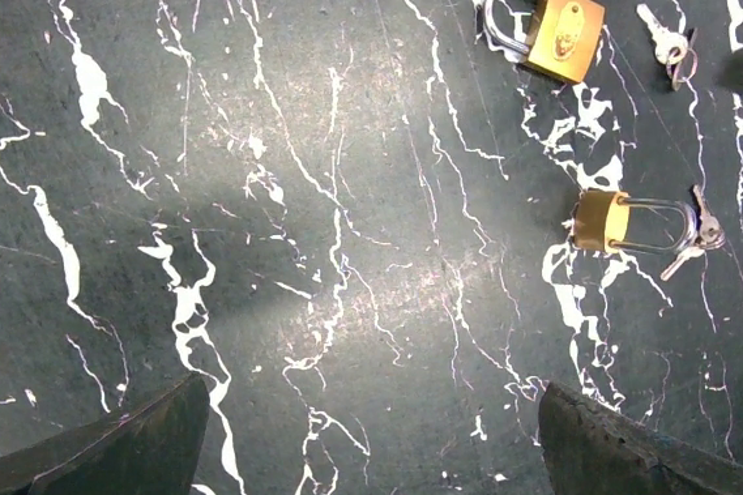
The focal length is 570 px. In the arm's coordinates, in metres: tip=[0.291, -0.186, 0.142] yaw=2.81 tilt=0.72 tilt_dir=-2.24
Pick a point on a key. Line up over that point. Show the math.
Key: pixel (670, 42)
Where the gripper would land: (298, 302)
Offset right in the picture ~ 0.194 m
Offset up in the picture ~ 0.128 m
Picture right, in the arm's axes = (cos(yaw), sin(yaw)) = (cos(2.81), sin(2.81)) = (-0.946, 0.326)
Picture up, in the arm's axes = (-sin(yaw), cos(yaw)) = (-0.326, -0.946)
Move = offset right * picture right + offset up * picture up = 0.194 * (-0.946, 0.326) + 0.128 * (-0.326, -0.946) = (-0.225, -0.058) m
Goal = tip + move = (0.291, -0.186) + (-0.225, -0.058) = (0.066, -0.244) m
Length of the move = sqrt((-0.225)**2 + (-0.058)**2) = 0.232 m
Lined up to begin with (within 0.02 m)? 0.232 >= 0.02, so no
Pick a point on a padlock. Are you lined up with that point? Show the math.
Padlock: pixel (601, 214)
Where the gripper would land: (298, 302)
Offset right in the picture ~ 0.148 m
Offset up in the picture ~ 0.041 m
Picture right, in the arm's axes = (cos(yaw), sin(yaw)) = (cos(2.81), sin(2.81)) = (-0.946, 0.326)
Picture up, in the arm's axes = (-sin(yaw), cos(yaw)) = (-0.326, -0.946)
Move = offset right * picture right + offset up * picture up = 0.148 * (-0.946, 0.326) + 0.041 * (-0.326, -0.946) = (-0.153, 0.009) m
Goal = tip + move = (0.291, -0.186) + (-0.153, 0.009) = (0.138, -0.177) m
Length of the move = sqrt((-0.153)**2 + 0.009**2) = 0.153 m
Lined up (within 0.02 m)? 0.153 >= 0.02, so no
